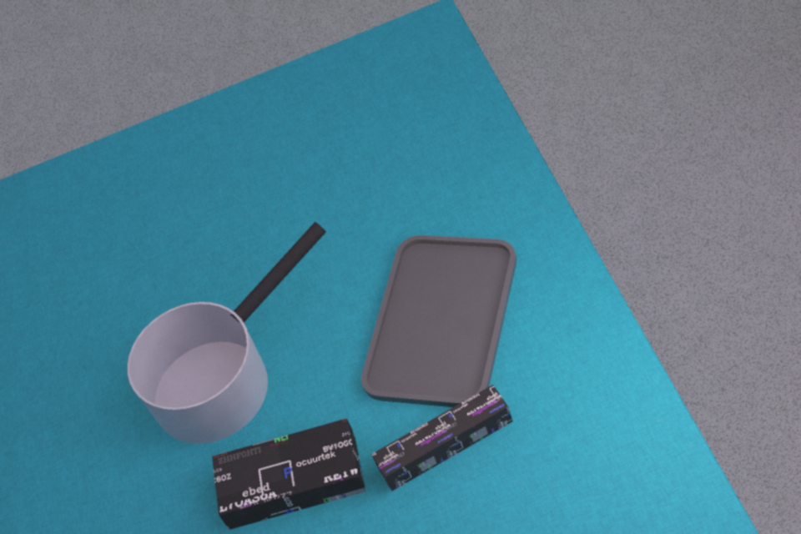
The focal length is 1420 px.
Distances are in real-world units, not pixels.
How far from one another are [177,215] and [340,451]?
1.811 feet

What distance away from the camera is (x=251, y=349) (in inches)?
74.32

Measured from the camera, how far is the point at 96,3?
3.626m

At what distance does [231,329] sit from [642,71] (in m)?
1.440

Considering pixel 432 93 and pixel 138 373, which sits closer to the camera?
pixel 138 373

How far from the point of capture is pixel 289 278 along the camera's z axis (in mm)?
2054

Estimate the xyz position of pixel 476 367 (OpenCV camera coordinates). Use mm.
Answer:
(101, 134, 1889)

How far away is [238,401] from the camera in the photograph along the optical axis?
73.92 inches

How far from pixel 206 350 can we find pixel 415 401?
1.070 ft

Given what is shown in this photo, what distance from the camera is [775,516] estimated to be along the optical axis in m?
2.407

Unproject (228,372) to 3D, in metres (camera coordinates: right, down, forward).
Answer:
(-0.240, 0.147, 1.972)

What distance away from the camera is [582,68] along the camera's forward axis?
3123 millimetres

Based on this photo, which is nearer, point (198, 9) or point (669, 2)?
point (669, 2)

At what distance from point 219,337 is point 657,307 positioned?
3.380ft

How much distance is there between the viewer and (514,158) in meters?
2.096

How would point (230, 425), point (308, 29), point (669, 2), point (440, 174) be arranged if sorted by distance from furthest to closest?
point (308, 29) → point (669, 2) → point (440, 174) → point (230, 425)

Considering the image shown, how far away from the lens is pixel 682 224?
9.224ft
